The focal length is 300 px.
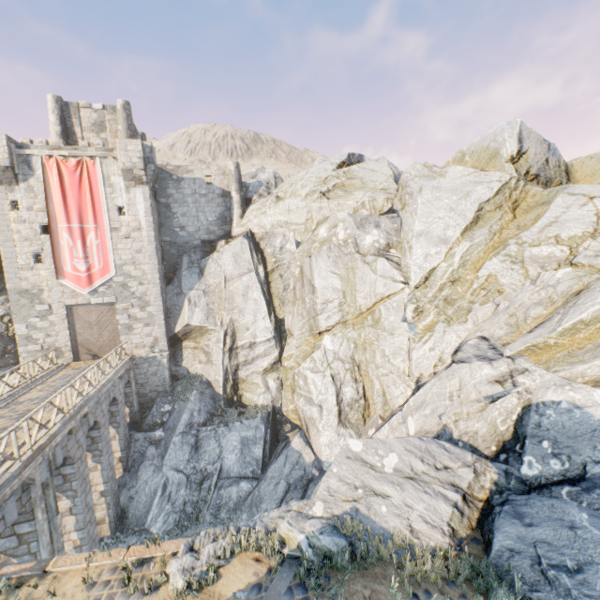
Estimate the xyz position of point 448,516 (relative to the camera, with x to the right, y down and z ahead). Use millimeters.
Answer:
(3082, 4482, 6223)

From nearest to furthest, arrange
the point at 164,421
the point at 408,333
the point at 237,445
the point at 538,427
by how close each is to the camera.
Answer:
the point at 538,427, the point at 408,333, the point at 237,445, the point at 164,421

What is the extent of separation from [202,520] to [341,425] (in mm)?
9203

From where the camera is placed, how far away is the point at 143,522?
16.0 metres

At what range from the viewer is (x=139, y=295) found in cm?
2141

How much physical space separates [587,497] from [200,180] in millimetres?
26999

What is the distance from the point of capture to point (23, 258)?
1939 cm

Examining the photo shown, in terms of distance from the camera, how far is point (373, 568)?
5.49 metres

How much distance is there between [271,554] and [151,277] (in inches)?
776

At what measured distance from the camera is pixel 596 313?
8.32 metres

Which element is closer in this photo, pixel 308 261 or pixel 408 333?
pixel 408 333

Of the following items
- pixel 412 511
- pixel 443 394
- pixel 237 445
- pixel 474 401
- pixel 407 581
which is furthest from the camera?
pixel 237 445

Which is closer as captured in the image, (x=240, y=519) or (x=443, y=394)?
(x=443, y=394)

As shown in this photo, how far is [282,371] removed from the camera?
2038 centimetres

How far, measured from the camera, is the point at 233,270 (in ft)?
75.7

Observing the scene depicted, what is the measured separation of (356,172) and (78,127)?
74.1 ft

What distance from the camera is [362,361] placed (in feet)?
51.9

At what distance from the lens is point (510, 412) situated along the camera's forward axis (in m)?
8.34

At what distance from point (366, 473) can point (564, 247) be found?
1253 cm

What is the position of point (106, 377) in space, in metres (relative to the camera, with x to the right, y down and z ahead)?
(-10.88, 4.35, 16.86)

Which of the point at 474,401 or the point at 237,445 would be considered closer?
the point at 474,401

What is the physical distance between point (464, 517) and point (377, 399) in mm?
8436

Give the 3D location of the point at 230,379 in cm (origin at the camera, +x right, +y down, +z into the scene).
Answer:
(-483, 548, 2075)
